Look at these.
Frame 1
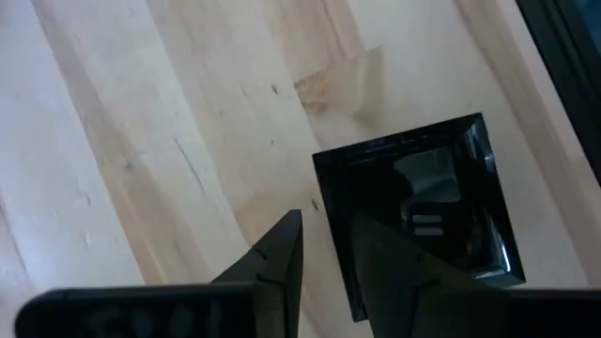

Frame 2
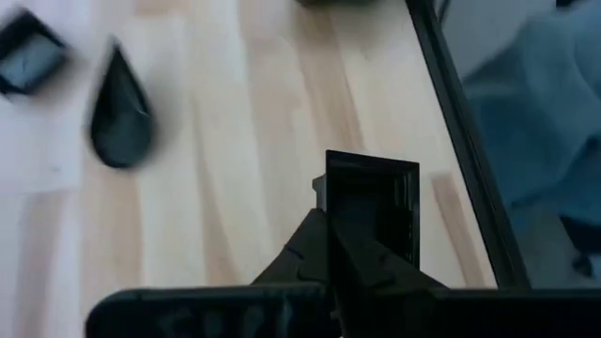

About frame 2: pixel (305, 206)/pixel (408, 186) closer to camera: pixel (408, 186)
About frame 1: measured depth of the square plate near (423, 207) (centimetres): 11
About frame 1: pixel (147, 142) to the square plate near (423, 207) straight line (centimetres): 11
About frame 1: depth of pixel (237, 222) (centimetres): 13
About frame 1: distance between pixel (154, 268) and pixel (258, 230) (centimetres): 5
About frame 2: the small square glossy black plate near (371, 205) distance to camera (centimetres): 13
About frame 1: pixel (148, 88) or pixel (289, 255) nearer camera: pixel (289, 255)
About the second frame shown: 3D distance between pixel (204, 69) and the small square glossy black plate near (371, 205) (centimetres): 19
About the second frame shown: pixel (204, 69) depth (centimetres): 24
